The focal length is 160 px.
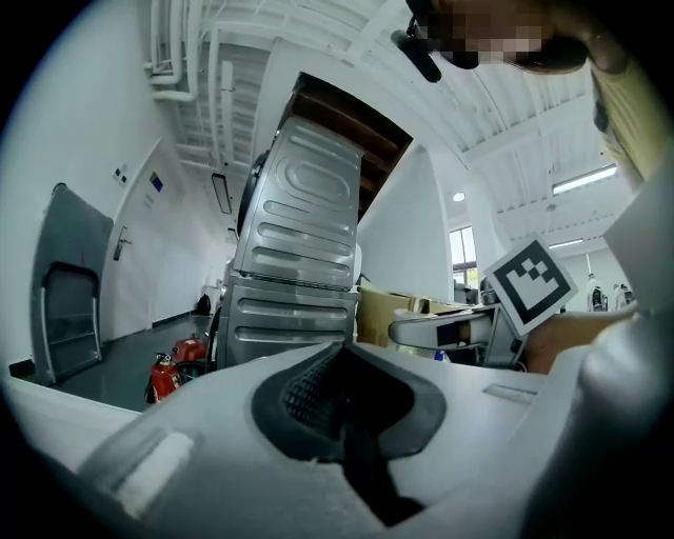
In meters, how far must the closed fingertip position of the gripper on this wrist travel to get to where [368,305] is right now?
0.798

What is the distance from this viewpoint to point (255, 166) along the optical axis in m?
0.609

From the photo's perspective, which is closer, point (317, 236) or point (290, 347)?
point (290, 347)

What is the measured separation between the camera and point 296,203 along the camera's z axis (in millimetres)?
596

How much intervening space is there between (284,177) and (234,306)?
52.8 cm

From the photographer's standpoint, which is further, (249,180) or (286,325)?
(249,180)

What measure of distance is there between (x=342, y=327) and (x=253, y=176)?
0.753 metres

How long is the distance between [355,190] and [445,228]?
868 mm

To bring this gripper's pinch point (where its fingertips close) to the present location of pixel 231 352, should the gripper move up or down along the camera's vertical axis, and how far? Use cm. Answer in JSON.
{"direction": "down", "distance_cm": 22.2}

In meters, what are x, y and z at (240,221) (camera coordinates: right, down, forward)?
(-0.428, -0.198, 0.612)

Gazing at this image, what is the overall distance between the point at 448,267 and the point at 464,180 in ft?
4.724

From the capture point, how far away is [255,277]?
501 mm

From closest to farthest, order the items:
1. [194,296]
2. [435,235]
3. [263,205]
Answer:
[263,205]
[435,235]
[194,296]

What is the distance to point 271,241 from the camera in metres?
0.533

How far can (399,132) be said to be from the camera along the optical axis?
4.304 ft

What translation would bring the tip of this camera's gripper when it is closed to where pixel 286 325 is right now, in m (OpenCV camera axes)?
(-0.191, 0.154, 0.413)

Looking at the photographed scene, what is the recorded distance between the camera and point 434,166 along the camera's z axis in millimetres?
1279

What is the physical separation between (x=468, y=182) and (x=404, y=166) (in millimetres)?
907

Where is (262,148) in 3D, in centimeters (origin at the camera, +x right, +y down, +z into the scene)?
(-86.9, -134.3, 145.7)

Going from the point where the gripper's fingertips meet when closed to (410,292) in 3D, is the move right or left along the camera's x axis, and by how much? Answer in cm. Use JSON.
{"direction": "right", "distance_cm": 60.3}

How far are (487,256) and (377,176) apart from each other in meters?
1.539

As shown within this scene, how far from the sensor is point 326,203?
66.7 cm

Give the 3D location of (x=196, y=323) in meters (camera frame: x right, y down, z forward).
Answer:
(-2.676, 1.067, 2.290)

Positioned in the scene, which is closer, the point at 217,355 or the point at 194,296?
the point at 217,355

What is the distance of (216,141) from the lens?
122.5cm

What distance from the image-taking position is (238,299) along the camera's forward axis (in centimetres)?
45.7

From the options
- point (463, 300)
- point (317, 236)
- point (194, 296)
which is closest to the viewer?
point (317, 236)
